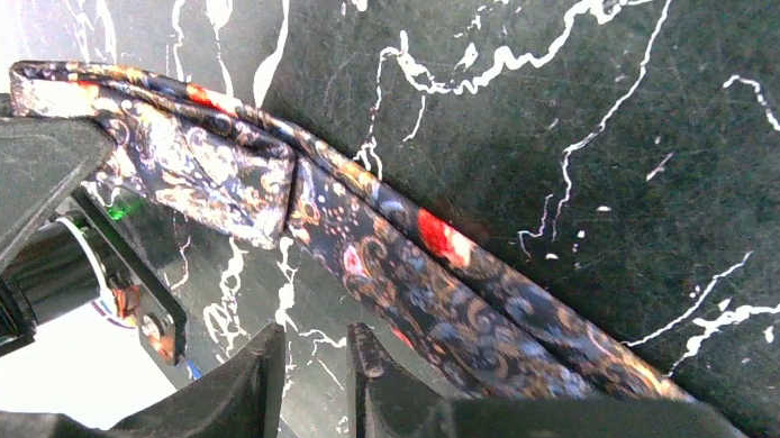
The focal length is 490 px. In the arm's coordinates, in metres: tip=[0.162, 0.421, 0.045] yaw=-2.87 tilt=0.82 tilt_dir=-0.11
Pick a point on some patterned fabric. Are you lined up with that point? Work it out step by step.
Patterned fabric: pixel (209, 156)
Spot straight below the gripper: (360, 301)
Offset right in the picture: about -0.041 m
Offset up in the picture: about 0.045 m
Picture right, in the arm's axes = (cos(yaw), sin(yaw)) = (cos(-2.87), sin(-2.87)) = (-0.963, -0.268)
Picture up, in the arm's axes = (-sin(yaw), cos(yaw)) = (0.268, -0.963)
Move = offset right * picture right + offset up * picture up = -0.041 * (-0.963, -0.268) + 0.045 * (0.268, -0.963) = (0.052, -0.032) m
Goal = tip + move = (0.162, 0.421) + (0.052, -0.032) = (0.214, 0.389) m
Length of the move = sqrt(0.052^2 + (-0.032)^2) = 0.061 m
Lined up (within 0.02 m)? 0.061 >= 0.02, so no
